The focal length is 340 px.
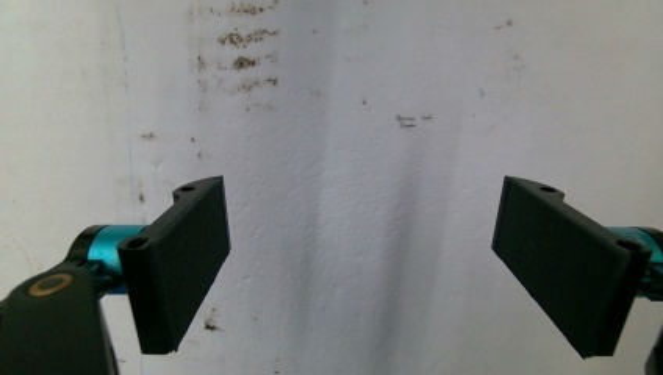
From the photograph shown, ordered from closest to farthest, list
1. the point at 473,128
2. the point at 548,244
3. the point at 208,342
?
the point at 548,244, the point at 473,128, the point at 208,342

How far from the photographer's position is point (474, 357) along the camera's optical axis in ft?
0.559

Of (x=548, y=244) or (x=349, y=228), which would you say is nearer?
(x=548, y=244)

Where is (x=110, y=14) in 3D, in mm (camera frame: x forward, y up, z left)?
(163, 84, 107)

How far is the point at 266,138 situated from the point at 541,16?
0.134 meters

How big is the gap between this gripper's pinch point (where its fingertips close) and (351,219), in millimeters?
53

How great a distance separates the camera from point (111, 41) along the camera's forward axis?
165 mm

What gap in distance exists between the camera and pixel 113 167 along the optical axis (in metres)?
0.173

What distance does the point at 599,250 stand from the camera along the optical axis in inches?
2.62

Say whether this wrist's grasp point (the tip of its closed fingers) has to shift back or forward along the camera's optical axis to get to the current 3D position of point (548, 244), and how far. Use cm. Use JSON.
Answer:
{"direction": "back", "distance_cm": 3.2}

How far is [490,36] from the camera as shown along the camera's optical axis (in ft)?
0.491

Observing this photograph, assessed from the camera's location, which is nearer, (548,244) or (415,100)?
(548,244)

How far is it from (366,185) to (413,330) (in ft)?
0.256

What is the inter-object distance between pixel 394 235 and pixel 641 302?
12.1 centimetres

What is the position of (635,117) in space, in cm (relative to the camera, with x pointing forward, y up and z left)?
(14.9, 3.1, -13.5)

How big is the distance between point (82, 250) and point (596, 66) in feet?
0.652

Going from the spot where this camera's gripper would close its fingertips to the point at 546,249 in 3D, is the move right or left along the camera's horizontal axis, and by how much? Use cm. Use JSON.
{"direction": "right", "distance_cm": 4.3}

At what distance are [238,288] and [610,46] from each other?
206mm

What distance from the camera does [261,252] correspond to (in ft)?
0.565

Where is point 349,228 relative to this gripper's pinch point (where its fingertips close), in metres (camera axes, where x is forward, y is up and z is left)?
(0.053, -0.013, 0.001)

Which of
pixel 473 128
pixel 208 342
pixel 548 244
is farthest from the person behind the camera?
pixel 208 342

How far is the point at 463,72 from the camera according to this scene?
0.501ft

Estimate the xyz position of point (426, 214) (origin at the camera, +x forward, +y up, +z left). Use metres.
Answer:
(0.162, -0.013, -0.045)

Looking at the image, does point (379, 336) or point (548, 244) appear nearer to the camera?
point (548, 244)

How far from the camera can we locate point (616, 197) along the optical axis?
0.507ft

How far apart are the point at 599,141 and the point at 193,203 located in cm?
17.1

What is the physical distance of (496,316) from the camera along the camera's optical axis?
167 mm
